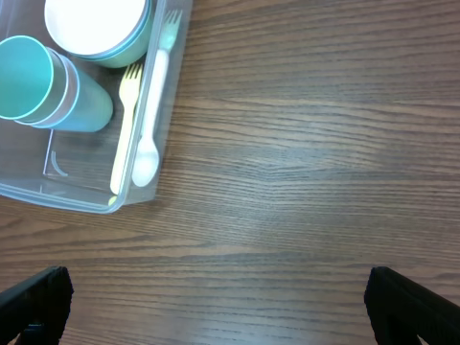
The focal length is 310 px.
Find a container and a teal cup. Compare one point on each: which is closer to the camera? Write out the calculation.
Container: pixel (45, 167), depth: about 39.6 cm
Teal cup: pixel (21, 78), depth: about 30.6 cm
Compare the depths: 30.6 < 39.6
Answer: teal cup
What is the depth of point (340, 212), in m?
0.32
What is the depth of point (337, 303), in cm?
30.9
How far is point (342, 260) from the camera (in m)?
0.31
